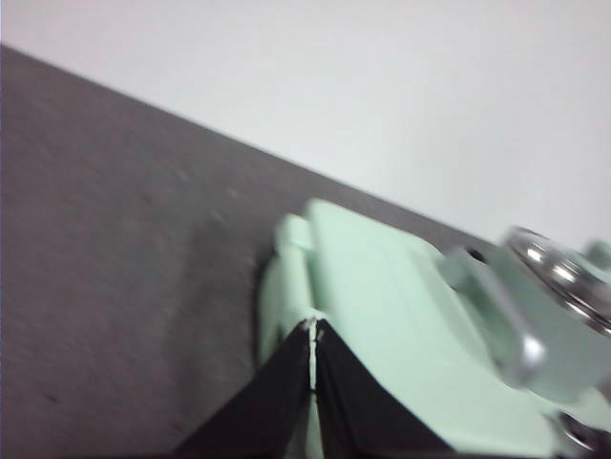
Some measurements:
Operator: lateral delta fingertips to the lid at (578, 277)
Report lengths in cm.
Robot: right: 24.6
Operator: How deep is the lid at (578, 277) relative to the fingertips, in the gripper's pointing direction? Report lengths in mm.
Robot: 260
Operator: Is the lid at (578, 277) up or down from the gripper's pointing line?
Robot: down
